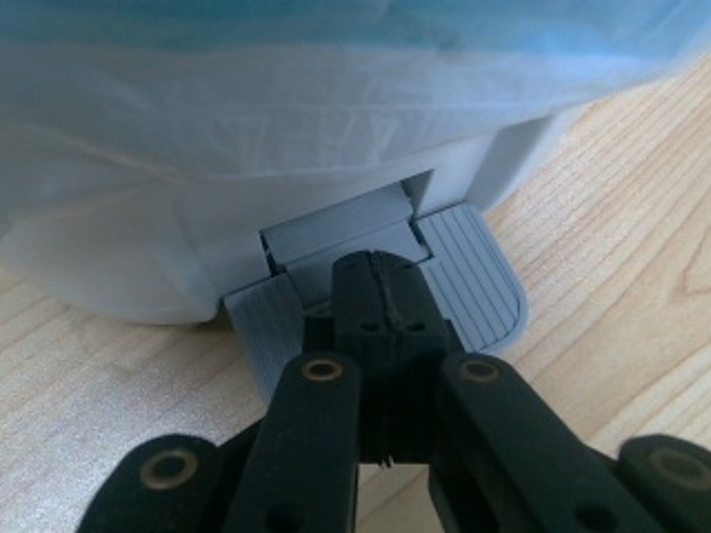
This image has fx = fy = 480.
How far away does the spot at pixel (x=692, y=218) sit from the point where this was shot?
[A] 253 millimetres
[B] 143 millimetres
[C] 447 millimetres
B
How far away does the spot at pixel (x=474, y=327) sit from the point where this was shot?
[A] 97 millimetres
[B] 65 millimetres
A
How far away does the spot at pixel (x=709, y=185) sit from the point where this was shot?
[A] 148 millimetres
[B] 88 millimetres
A
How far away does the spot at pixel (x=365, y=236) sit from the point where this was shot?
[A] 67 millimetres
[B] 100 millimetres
B
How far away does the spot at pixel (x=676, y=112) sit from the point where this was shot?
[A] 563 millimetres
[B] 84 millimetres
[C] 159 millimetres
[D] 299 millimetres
C
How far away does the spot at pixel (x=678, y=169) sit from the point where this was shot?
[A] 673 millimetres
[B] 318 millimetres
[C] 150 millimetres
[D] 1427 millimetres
C
